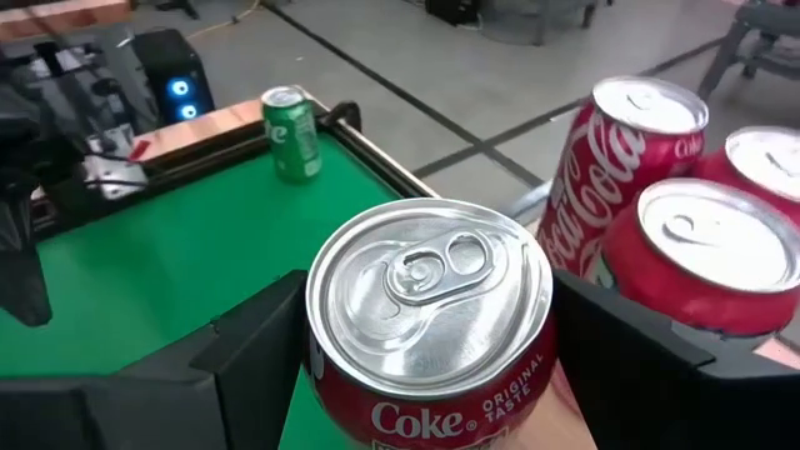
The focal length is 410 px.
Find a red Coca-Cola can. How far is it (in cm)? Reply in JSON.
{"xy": [754, 164], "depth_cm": 17.2}
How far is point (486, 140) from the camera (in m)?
2.10
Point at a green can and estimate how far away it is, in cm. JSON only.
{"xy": [290, 126], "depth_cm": 52.2}
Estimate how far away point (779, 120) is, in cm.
209.8
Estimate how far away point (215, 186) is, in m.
0.59
